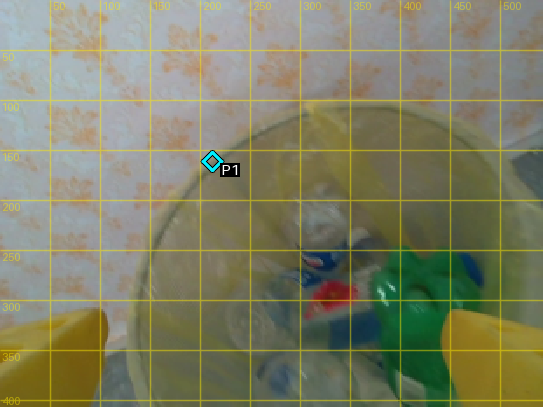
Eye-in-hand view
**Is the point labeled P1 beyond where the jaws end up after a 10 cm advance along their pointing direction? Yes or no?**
yes

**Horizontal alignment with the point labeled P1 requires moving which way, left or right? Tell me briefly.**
Left, I think.

